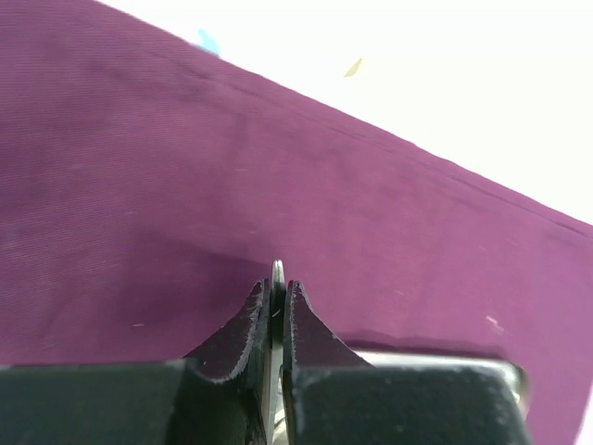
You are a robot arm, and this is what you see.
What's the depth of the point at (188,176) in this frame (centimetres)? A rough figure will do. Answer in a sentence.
It's 13 centimeters away.

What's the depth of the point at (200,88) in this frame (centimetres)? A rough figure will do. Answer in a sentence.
It's 13 centimeters away.

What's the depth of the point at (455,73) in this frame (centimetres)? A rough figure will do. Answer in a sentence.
It's 19 centimeters away.

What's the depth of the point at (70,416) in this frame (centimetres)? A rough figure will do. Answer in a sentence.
It's 3 centimeters away.

